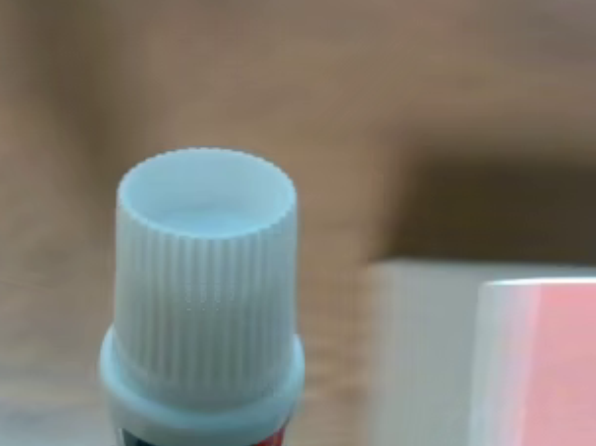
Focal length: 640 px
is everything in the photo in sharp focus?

no, the ribbed cap is fairly clear but the background is blurry.

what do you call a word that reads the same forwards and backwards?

a palindrome

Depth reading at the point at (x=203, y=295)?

~48mm

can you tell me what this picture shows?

it's a close-up of a container with a ribbed white cap, next to a blurry pale and pink object, with a brown surface behind them.

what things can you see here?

a container with a ribbed white cap, a pale and pink object, and a brown surface.

